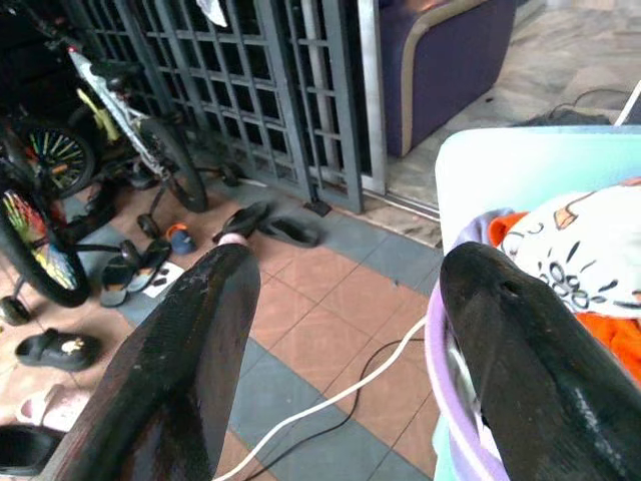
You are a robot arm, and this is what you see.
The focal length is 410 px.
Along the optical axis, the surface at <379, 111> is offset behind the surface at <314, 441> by 13.6 in.
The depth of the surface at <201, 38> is 50.2 in.
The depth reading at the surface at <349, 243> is 47.9 in.
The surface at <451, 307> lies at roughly 4.0 in from the camera.
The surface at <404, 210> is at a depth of 50.2 in.
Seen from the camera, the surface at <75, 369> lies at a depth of 39.9 in.
